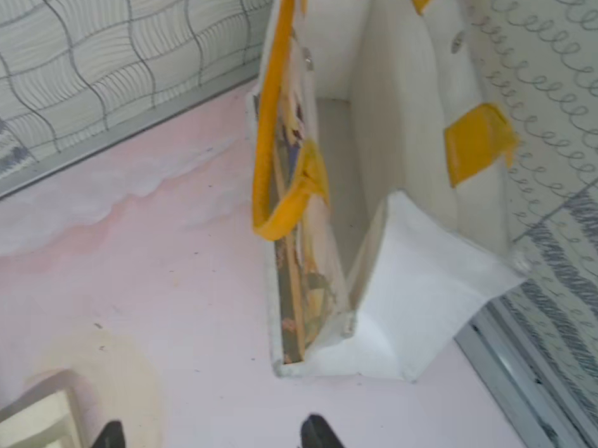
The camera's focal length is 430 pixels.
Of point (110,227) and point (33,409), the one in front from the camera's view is point (33,409).
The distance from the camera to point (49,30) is 365 mm.
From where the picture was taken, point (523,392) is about 447 mm away.
